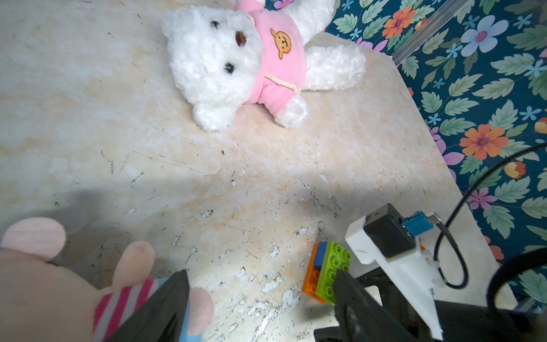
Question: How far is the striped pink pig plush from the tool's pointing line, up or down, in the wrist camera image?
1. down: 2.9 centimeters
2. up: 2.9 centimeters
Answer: 1

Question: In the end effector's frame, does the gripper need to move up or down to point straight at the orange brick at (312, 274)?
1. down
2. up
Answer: 1

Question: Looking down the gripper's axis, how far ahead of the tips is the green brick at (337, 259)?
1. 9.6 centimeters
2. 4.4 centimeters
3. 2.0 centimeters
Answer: 1

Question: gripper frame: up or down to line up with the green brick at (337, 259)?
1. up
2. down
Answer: 2

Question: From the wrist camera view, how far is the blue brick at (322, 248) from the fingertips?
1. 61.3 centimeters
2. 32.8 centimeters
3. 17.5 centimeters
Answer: 3

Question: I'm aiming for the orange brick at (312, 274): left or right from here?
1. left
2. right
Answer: 2

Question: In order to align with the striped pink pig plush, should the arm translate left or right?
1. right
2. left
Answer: 2

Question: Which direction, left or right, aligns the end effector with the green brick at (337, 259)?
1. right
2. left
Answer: 1

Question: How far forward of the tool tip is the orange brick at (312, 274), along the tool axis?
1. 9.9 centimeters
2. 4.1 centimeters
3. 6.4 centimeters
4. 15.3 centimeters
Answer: 1

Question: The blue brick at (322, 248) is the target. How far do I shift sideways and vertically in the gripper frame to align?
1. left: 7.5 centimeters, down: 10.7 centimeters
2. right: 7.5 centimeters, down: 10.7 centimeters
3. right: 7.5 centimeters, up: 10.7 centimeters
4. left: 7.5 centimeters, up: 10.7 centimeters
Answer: 2

